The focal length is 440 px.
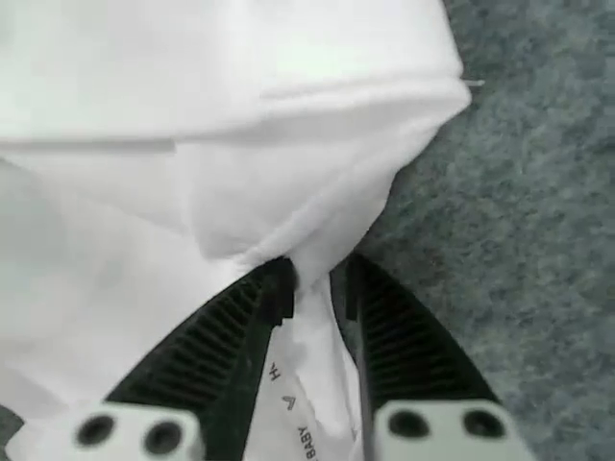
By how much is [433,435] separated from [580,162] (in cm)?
7.3

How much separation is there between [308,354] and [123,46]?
0.335 ft

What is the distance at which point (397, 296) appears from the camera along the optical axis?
0.11 metres

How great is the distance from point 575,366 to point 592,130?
0.08 metres

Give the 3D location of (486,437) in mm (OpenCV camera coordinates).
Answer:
(30, 35, 72)

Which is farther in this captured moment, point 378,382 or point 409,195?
point 409,195

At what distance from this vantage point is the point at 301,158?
0.357 ft

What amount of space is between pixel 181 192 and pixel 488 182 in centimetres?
7.9

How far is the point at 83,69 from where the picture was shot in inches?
4.09

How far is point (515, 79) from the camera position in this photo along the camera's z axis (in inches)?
3.79

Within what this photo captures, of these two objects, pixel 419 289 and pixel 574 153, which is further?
pixel 419 289

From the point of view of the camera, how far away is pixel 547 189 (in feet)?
0.35

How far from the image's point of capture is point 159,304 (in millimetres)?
141

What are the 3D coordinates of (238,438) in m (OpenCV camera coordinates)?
(-0.014, 0.047, 0.096)

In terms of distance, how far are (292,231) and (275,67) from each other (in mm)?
43

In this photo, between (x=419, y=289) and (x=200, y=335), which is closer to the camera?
(x=200, y=335)

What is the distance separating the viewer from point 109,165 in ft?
0.38

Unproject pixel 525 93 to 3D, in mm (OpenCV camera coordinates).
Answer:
(50, -29, 97)

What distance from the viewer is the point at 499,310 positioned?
0.418 ft

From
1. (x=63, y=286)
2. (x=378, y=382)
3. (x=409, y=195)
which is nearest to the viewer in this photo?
(x=378, y=382)

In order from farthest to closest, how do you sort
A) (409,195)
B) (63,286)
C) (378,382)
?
1. (63,286)
2. (409,195)
3. (378,382)

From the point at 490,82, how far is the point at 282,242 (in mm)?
65

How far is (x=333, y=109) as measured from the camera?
3.92 inches
